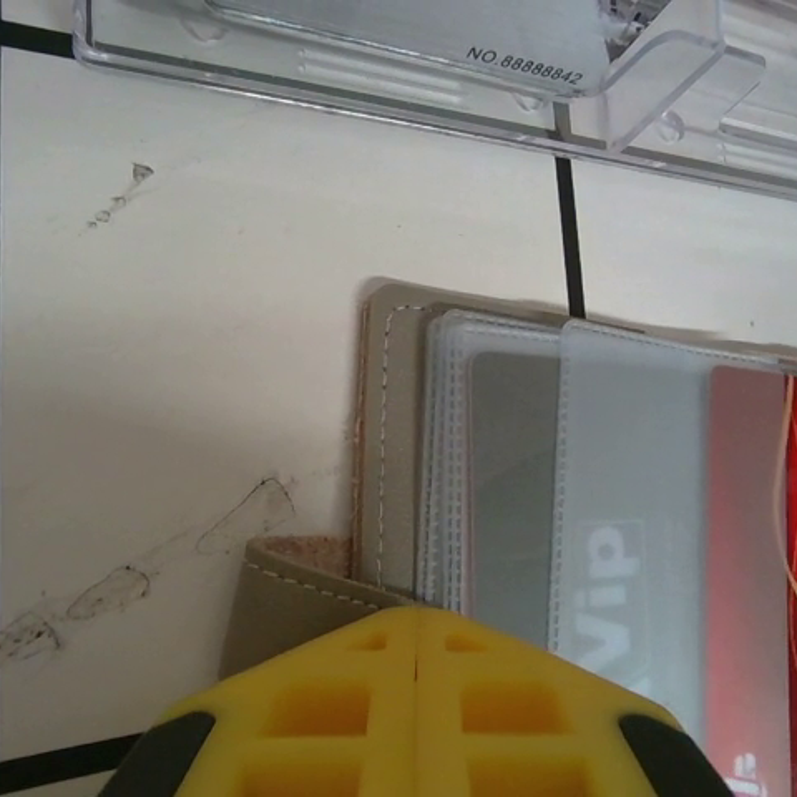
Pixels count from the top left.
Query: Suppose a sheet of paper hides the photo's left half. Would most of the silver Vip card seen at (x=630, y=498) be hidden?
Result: no
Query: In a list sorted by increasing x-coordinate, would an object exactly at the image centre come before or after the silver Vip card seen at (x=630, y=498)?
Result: before
